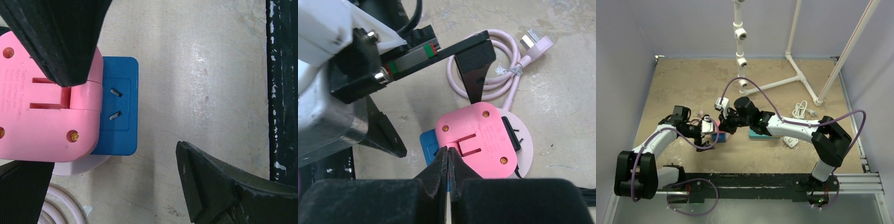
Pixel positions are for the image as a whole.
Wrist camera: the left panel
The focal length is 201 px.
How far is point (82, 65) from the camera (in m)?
0.073
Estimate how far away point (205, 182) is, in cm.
9.9
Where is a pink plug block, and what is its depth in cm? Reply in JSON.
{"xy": [38, 107], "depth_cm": 9.9}
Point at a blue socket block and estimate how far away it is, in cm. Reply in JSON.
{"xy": [117, 110], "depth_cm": 11.6}
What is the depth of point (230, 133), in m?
0.200
